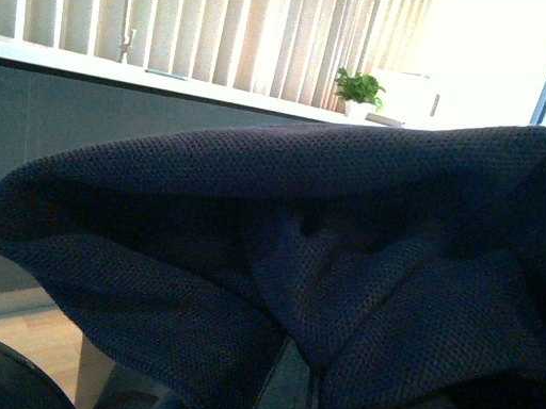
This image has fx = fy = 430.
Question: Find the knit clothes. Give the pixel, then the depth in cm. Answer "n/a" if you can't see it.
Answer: 298,251, 7.8 centimeters

